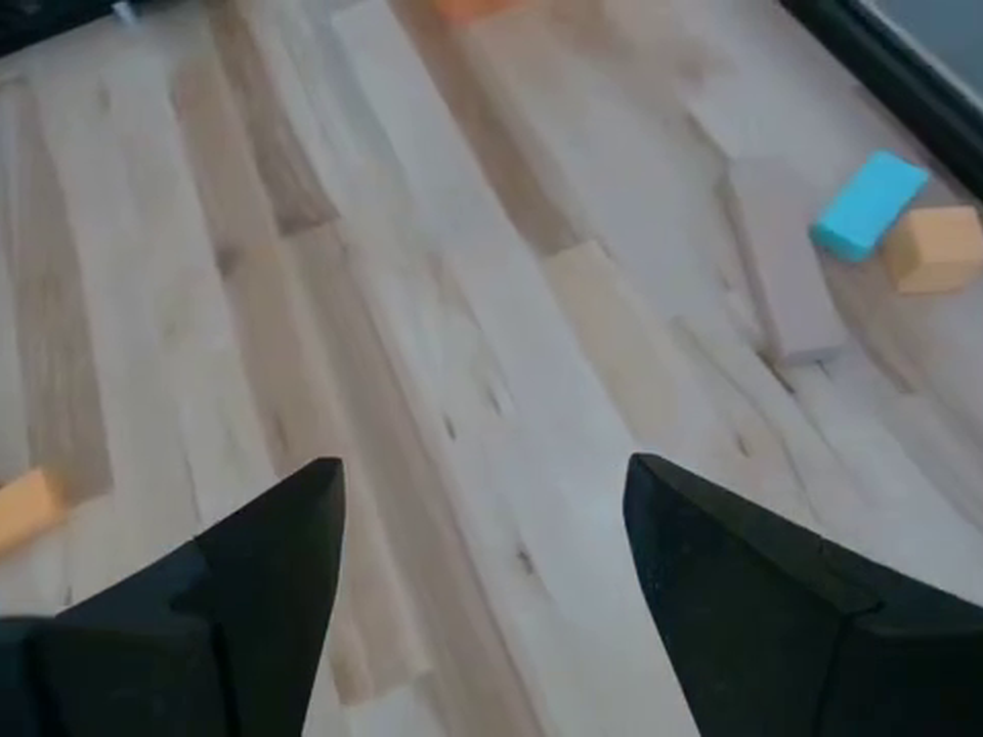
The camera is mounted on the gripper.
Measured left/right from the fingertips, the light blue block at 869,201 sits 22 cm right.
The orange block at 936,244 sits 32 cm from the gripper's fingertips.
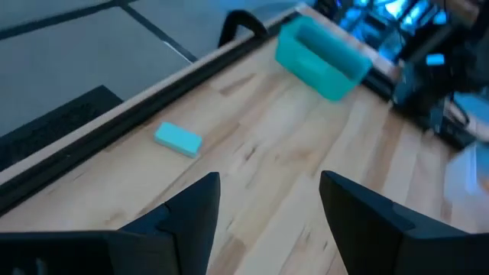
Measured left/right from the fingertips, the light blue block at 178,139 sits 11 cm left.
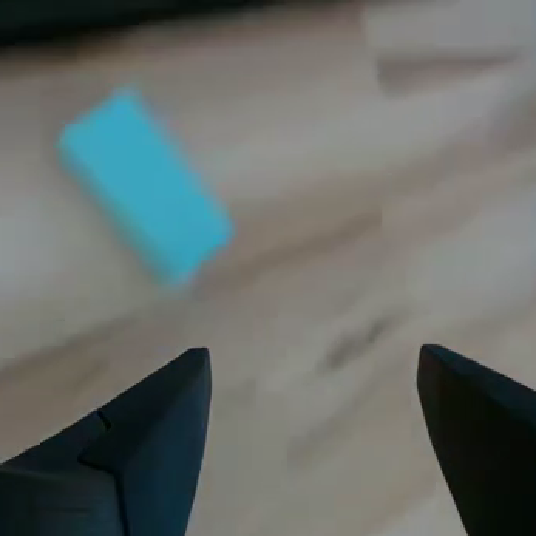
Measured left/right from the fingertips, the light blue block at 147,184 sits 5 cm left.
